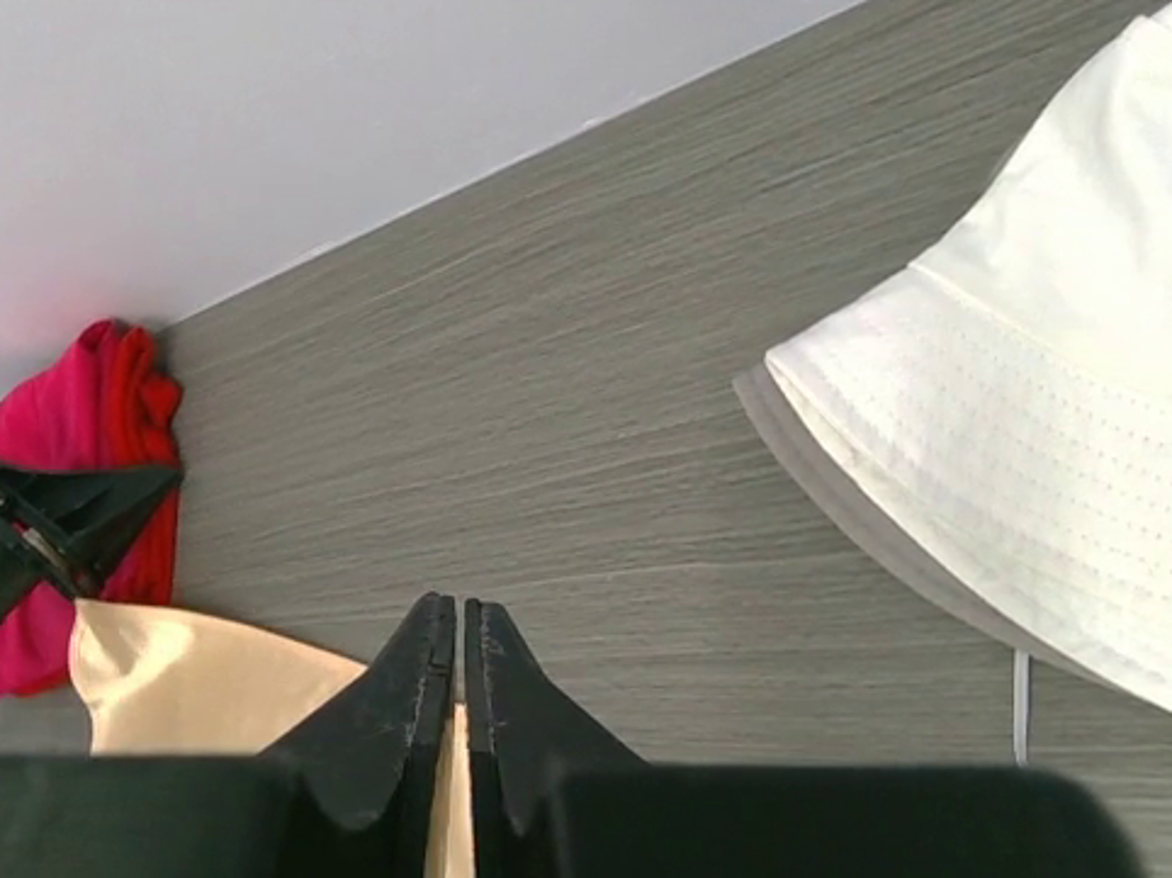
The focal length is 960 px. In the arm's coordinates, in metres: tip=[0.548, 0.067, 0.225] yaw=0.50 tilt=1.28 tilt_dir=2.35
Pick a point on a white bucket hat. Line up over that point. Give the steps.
White bucket hat: at (1034, 397)
Where the gripper would land: (905, 709)
Gap right in the picture ≈ 0.058 m
Gap up in the picture ≈ 0.069 m
Picture right, in the arm's axes = (cos(yaw), sin(yaw)) = (cos(0.50), sin(0.50)) = (0.878, 0.479)
Picture up, in the arm's axes = (-sin(yaw), cos(yaw)) = (-0.479, 0.878)
Move = gap right × picture right + gap up × picture up = 0.058 × (0.878, 0.479) + 0.069 × (-0.479, 0.878) = (0.018, 0.088) m
Target = tip + move = (0.548, 0.067) + (0.018, 0.088) = (0.566, 0.155) m
Length of the move = √(0.018² + 0.088²) = 0.090 m
Lined up before moving (within 0.02 m)? 0.090 ≥ 0.02, so no
